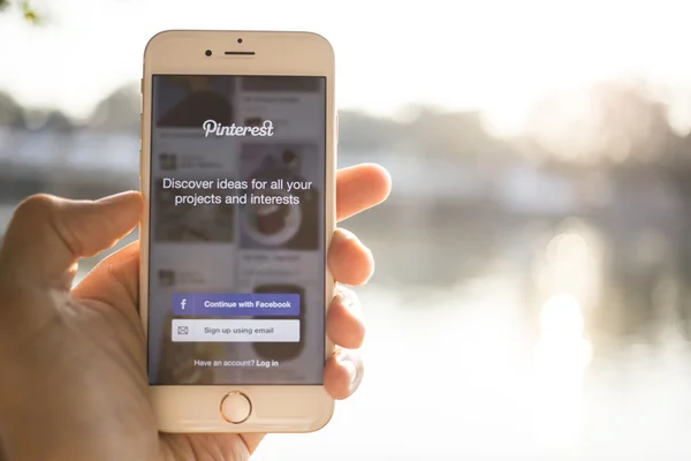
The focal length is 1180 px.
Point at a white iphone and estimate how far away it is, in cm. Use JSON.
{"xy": [237, 228], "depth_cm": 40.6}
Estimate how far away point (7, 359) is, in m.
0.37
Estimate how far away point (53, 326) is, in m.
0.37
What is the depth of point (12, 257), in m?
0.37
